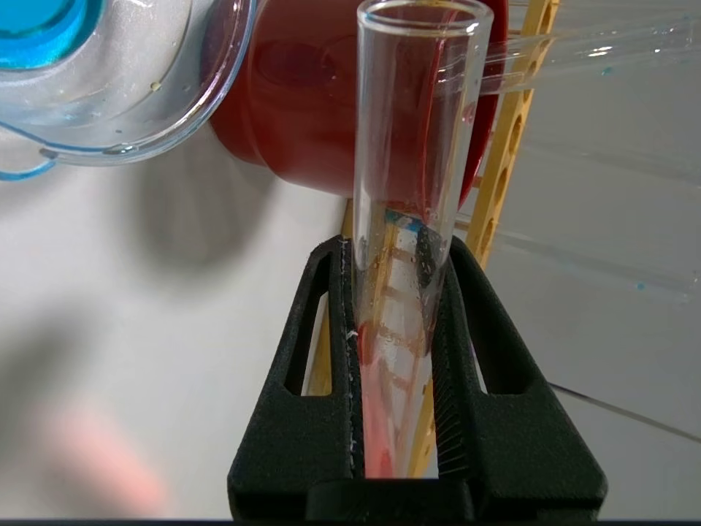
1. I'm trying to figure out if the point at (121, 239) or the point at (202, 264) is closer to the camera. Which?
point at (121, 239)
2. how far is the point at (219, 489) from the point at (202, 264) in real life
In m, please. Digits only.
0.142
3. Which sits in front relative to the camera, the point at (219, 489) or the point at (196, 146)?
point at (196, 146)
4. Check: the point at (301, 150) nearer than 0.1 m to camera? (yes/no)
no
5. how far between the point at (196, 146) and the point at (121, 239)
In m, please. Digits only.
0.044
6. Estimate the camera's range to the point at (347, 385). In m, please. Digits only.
0.094
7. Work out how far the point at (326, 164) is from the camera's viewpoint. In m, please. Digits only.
0.158
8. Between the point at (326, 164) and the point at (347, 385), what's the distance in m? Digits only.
0.086
